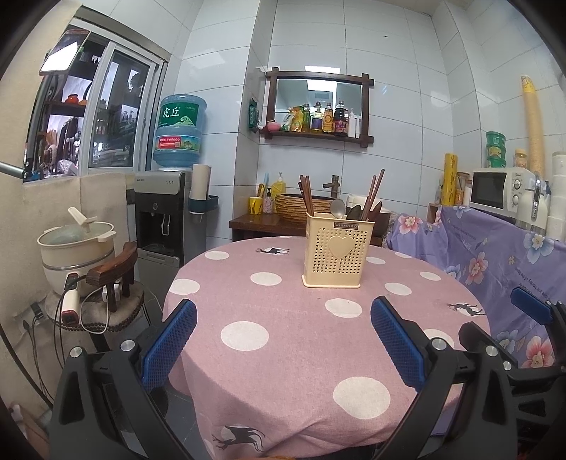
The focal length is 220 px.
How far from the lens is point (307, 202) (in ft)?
1.587

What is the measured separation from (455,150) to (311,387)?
5.886 feet

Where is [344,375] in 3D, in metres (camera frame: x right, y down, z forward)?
(0.077, 0.175, 0.227)

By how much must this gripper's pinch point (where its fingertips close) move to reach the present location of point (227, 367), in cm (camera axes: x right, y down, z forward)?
(-7.0, 12.8, 10.0)

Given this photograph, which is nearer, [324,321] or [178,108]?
[324,321]

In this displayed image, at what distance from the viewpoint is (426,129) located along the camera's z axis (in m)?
1.211

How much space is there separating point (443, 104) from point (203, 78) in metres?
1.759

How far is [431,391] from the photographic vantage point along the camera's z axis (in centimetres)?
4.2

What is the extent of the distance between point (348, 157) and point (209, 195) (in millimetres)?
951

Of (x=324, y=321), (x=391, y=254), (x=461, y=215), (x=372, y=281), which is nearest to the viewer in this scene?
(x=324, y=321)

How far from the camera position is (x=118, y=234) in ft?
2.874

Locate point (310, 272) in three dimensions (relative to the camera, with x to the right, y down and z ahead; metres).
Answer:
(0.058, 0.077, 0.463)

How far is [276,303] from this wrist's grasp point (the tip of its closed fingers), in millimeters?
281

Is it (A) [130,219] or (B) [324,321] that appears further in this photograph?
(A) [130,219]

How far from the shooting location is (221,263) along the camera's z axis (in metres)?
0.558

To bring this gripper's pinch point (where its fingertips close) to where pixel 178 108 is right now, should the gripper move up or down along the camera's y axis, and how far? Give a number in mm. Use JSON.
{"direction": "up", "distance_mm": 669}

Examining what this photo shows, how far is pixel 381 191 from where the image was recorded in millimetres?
1397

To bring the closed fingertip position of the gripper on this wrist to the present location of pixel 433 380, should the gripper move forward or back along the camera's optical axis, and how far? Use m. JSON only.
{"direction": "back", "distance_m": 0.085}

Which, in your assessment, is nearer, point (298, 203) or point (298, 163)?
point (298, 203)

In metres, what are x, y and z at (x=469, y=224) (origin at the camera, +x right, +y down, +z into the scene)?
(0.991, -0.069, 0.839)

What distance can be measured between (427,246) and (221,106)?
4.407 feet

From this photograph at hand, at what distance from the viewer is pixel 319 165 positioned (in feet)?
4.681

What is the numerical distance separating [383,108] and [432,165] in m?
0.551

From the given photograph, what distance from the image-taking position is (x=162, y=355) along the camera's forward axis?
69 mm

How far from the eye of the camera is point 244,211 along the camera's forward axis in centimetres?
135.0

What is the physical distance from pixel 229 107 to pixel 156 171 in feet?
1.754

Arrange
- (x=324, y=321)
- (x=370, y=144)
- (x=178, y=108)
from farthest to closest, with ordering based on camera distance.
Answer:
(x=370, y=144), (x=178, y=108), (x=324, y=321)
